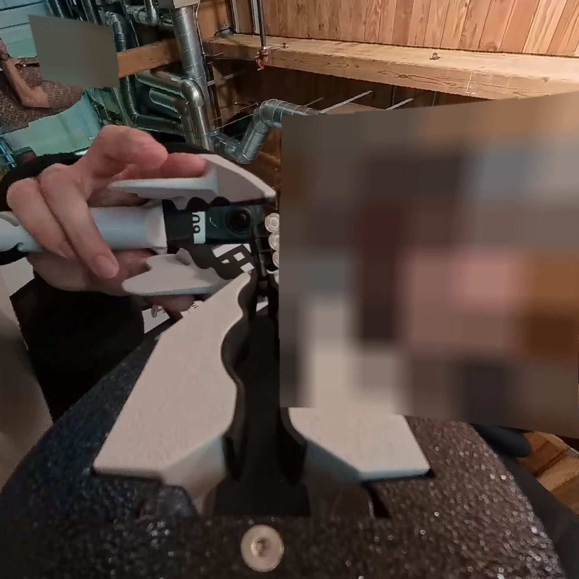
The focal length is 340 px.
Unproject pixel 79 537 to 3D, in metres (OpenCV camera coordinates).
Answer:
(-0.034, 0.040, 0.049)

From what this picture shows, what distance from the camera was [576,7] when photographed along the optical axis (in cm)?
198.1

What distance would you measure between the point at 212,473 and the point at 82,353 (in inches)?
10.94

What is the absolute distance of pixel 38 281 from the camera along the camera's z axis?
0.28 m

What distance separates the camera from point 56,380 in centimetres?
27.9

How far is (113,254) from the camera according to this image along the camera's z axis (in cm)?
19.1

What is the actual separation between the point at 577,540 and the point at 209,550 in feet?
1.25

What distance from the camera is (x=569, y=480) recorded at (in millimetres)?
2741

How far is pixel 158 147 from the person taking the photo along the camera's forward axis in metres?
0.17

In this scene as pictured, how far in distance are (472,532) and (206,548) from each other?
42 mm

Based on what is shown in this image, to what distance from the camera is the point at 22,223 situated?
0.18 m

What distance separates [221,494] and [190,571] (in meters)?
0.24

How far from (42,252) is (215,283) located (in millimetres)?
116

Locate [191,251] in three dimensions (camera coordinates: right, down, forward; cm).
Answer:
(-6.2, -2.2, 20.8)

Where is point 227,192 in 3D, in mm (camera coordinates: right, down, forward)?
(-31, -44, 164)

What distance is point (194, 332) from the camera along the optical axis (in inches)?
3.80

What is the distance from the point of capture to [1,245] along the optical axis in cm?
18.0
